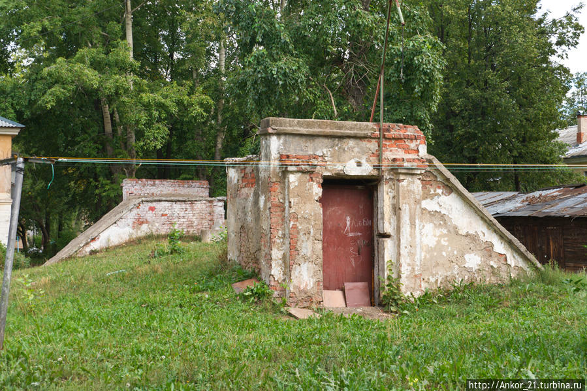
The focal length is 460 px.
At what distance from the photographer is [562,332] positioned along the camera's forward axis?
17.1 feet

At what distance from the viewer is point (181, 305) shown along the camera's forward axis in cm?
723

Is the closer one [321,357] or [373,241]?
[321,357]

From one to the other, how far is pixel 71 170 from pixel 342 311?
764 inches

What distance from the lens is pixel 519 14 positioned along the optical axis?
20.0 meters

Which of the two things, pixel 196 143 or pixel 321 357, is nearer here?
pixel 321 357

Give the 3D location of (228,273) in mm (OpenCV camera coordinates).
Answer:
(-1238, 1485, 8727)

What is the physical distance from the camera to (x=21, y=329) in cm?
610

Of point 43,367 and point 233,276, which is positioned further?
point 233,276

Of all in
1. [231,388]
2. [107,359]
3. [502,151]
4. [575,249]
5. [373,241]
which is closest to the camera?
[231,388]

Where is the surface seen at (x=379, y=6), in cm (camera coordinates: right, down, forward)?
(315, -697, 1694)

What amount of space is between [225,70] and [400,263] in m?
16.6

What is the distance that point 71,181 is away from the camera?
23156mm

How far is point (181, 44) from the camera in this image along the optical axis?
23609 mm

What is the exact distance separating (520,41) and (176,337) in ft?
61.2

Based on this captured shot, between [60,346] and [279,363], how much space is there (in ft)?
8.38

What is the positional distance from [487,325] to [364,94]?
11.9 meters

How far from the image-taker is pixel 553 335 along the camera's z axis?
16.6 feet

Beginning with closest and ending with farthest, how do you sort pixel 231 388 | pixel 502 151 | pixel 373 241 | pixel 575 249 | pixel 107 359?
pixel 231 388 < pixel 107 359 < pixel 373 241 < pixel 575 249 < pixel 502 151

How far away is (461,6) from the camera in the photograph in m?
20.2

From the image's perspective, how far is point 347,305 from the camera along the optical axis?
25.8 feet

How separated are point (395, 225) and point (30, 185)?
2434cm

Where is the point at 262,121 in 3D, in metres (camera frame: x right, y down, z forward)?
(-0.51, -1.22, 7.59)
